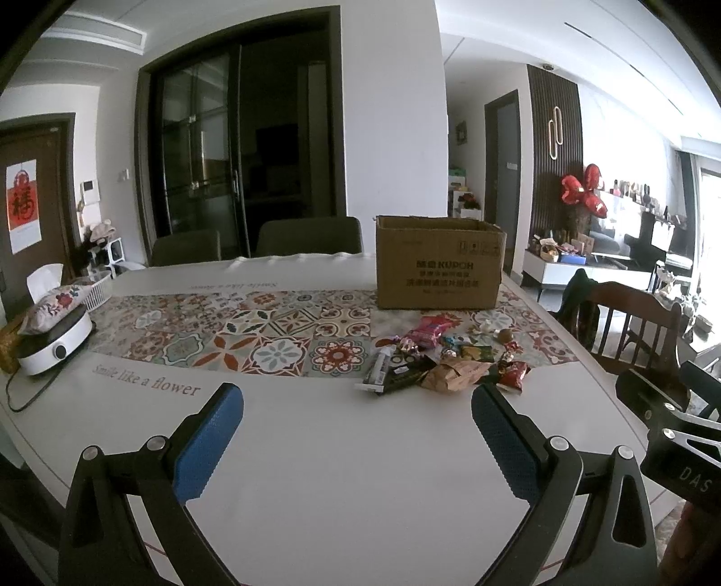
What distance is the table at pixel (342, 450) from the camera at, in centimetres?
24.4 cm.

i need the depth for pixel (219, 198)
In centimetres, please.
160.6 cm.

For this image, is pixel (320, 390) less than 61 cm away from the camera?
Yes.

